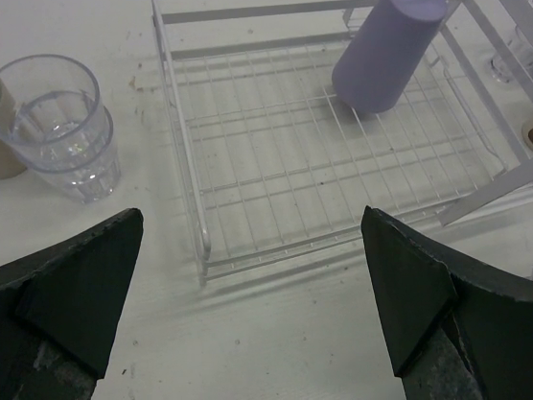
### Hey, is the lavender cup within 400 mm of your fingertips right now? Yes or no?
Yes.

